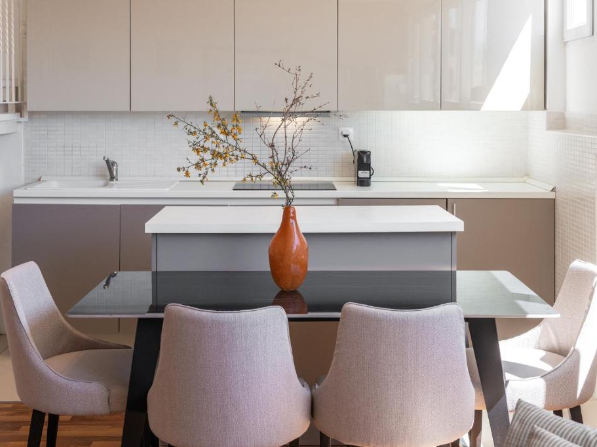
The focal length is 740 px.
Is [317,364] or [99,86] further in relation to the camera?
[99,86]

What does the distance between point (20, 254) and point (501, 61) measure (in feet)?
10.7

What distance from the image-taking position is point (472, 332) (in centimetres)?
249

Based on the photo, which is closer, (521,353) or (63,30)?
(521,353)

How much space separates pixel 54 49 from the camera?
15.5 ft

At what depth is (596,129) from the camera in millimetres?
4049

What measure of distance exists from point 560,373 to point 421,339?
0.74m

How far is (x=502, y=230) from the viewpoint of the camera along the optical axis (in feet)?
15.0

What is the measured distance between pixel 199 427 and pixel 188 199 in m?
2.62

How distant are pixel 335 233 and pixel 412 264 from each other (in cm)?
34

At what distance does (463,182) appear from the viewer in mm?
4996

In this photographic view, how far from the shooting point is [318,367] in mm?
3210

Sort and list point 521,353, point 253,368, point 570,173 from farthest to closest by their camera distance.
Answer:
point 570,173 > point 521,353 > point 253,368

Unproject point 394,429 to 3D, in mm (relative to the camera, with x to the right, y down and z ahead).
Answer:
(281, 600, 2161)

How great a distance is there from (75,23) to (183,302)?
115 inches

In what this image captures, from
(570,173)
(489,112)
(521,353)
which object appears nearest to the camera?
(521,353)

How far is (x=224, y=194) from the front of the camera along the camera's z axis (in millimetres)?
4583

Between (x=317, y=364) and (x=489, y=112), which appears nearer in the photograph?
(x=317, y=364)

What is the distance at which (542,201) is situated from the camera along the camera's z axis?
14.7 ft

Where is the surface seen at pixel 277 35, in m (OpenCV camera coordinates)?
(-0.13, -1.20, 4.73)

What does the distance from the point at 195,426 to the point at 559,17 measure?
142 inches

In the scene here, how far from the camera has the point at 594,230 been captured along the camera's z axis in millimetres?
3790

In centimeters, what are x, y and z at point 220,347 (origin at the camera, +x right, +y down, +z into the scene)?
(-22, 35, 209)
